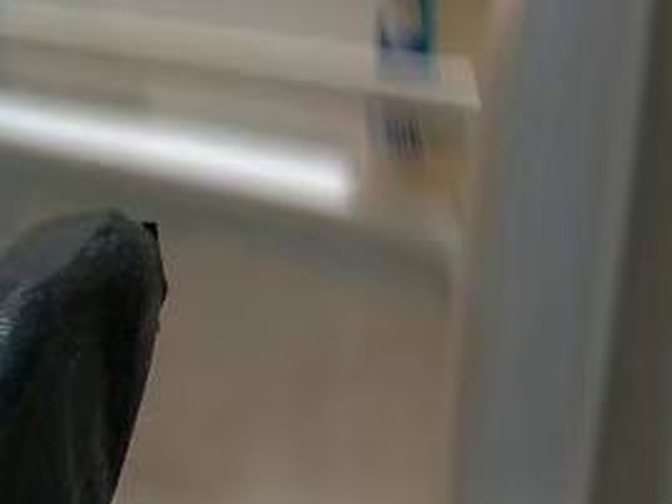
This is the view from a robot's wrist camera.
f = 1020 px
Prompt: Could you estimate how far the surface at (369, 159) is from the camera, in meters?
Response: 0.349m

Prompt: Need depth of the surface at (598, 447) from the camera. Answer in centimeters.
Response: 38.9cm

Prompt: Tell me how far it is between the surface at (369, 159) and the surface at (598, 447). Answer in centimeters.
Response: 14.4cm

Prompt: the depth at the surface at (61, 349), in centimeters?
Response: 7.8cm

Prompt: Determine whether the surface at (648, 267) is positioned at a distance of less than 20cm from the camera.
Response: No

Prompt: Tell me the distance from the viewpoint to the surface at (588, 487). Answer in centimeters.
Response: 38.9cm

